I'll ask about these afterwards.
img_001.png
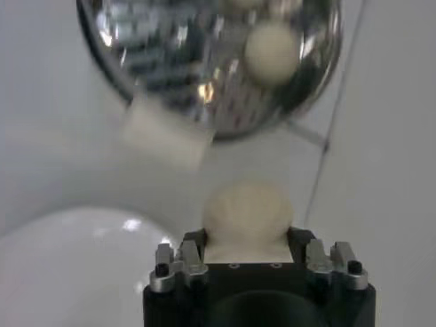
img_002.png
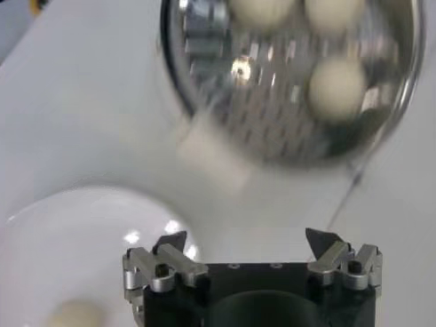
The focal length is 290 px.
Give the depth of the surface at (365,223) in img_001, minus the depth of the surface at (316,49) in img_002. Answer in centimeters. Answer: 9.2 centimeters
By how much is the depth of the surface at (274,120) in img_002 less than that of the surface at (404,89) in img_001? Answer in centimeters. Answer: 12.9 centimeters
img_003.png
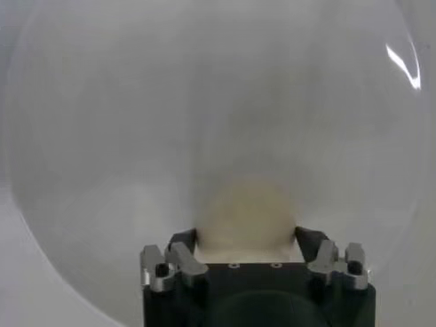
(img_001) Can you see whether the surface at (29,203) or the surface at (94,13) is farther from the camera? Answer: The surface at (29,203)
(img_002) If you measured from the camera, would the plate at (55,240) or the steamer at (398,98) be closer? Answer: The steamer
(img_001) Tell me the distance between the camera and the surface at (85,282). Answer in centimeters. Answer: 42.9 centimeters
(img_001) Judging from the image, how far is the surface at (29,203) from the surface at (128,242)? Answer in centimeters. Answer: 14.4 centimeters
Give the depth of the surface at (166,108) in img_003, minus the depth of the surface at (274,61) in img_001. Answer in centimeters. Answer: -15.1 centimeters
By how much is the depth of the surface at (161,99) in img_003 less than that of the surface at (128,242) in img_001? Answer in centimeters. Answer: 23.1 centimeters
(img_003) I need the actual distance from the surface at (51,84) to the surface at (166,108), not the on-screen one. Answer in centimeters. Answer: 7.5 centimeters
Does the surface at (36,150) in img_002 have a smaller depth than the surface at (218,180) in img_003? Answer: Nope
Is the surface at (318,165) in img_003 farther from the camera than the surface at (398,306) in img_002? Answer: Nope
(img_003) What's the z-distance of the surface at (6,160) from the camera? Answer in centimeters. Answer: 20.5 centimeters
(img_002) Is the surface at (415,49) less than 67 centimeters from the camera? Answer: Yep
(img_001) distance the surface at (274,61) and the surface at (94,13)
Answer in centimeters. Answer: 20.8 centimeters
